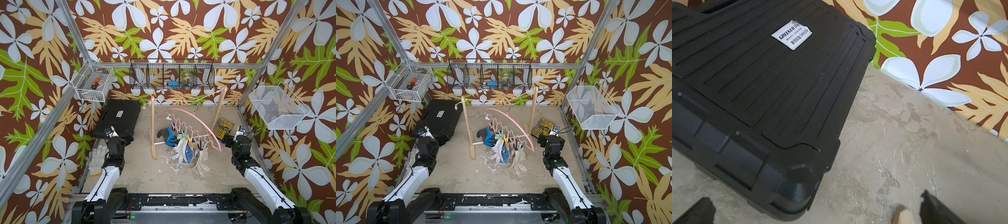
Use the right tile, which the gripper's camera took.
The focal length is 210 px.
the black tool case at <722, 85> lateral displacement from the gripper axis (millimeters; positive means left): 101
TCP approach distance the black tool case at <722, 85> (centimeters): 13.4
